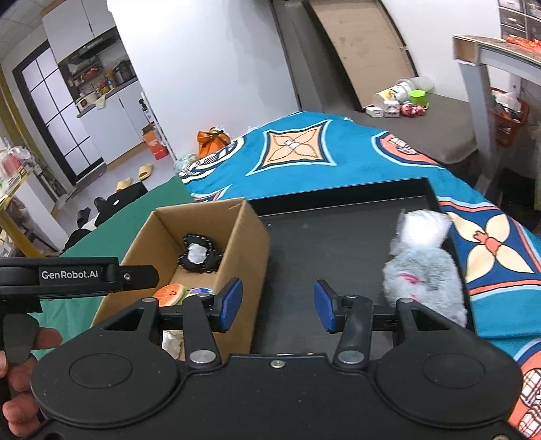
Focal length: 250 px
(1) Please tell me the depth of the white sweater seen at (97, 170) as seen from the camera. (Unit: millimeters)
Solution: I can't answer that: there isn't a white sweater in the photo.
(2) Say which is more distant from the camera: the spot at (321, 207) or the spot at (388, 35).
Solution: the spot at (388, 35)
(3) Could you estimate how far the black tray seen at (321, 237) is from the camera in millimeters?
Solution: 341 millimeters
